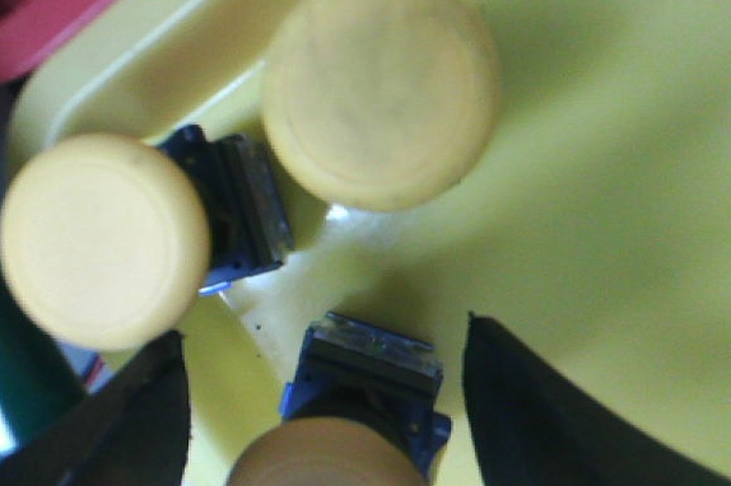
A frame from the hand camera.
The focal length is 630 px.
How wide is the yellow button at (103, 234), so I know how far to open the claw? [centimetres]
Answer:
3.8 centimetres
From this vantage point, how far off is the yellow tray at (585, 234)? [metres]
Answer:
0.169 metres
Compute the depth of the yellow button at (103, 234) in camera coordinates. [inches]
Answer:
4.3 inches
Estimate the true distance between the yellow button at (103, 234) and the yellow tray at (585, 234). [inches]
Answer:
4.9 inches
